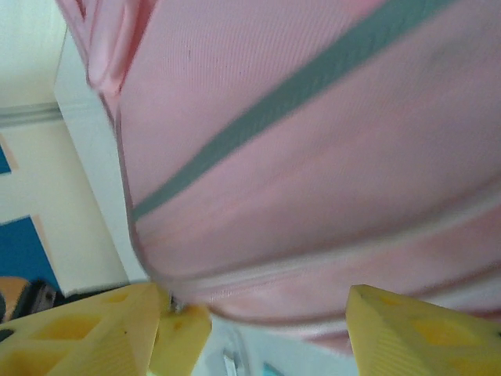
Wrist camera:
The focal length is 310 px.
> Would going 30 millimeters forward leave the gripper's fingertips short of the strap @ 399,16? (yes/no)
Yes
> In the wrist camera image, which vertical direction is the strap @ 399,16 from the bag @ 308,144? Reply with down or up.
Up
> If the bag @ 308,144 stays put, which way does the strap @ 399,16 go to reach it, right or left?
Left
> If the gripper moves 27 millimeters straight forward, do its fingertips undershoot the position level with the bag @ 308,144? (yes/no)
Yes
